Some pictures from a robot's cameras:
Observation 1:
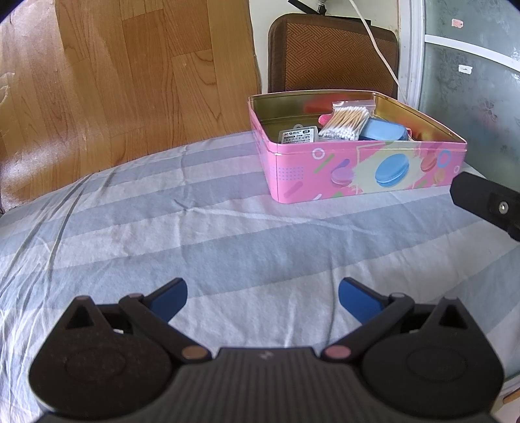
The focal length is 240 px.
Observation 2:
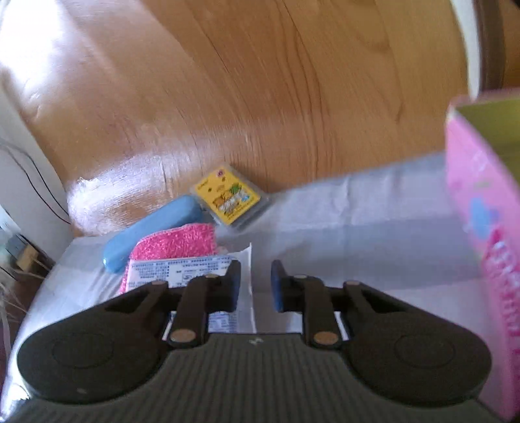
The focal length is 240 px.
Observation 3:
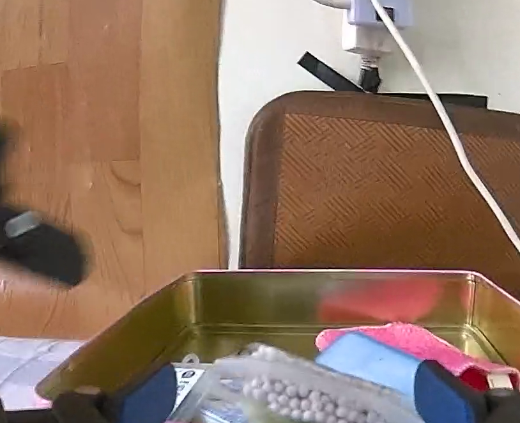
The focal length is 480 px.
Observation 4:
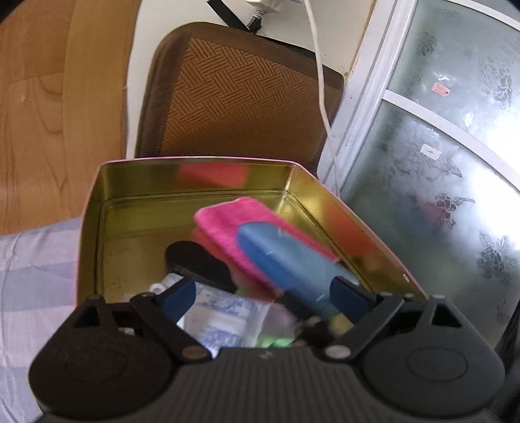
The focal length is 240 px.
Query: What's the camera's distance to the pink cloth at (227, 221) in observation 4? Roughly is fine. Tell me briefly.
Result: Depth: 28 centimetres.
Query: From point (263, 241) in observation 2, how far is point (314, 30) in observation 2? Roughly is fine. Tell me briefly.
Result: Roughly 21 centimetres.
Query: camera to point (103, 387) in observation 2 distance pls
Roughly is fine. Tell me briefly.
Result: The depth is 3 centimetres.
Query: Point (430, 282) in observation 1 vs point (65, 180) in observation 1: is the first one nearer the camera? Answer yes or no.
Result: Yes.
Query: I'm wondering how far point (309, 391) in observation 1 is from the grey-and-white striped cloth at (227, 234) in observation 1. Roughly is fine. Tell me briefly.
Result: Around 20 centimetres.
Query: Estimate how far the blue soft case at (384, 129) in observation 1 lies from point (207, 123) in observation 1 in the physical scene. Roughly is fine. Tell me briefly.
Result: Roughly 36 centimetres in a straight line.
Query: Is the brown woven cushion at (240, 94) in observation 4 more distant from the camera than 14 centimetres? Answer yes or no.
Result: Yes.
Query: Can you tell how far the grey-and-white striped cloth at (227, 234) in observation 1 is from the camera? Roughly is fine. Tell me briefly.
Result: Roughly 24 centimetres.
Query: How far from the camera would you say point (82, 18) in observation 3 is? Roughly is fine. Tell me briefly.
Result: It's about 46 centimetres away.
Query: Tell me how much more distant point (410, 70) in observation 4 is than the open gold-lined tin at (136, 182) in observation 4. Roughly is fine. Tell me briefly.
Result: 6 centimetres farther.
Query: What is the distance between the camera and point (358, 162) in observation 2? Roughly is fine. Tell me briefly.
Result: Around 25 centimetres.
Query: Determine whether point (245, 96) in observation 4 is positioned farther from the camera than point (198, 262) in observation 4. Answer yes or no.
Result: Yes.
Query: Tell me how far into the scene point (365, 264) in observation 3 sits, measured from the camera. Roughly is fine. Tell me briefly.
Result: Estimated at 44 centimetres.
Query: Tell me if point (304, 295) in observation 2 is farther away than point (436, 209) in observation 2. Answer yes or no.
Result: No.
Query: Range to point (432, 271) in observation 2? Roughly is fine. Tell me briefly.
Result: Its depth is about 13 centimetres.
